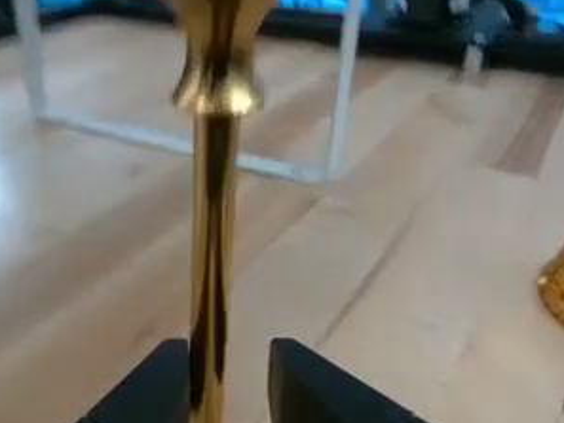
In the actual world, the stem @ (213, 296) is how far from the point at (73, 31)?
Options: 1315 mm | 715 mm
715 mm
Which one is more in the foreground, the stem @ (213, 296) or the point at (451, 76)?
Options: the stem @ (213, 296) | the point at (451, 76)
the stem @ (213, 296)
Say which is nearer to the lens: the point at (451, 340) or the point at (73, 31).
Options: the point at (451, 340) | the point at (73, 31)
the point at (451, 340)
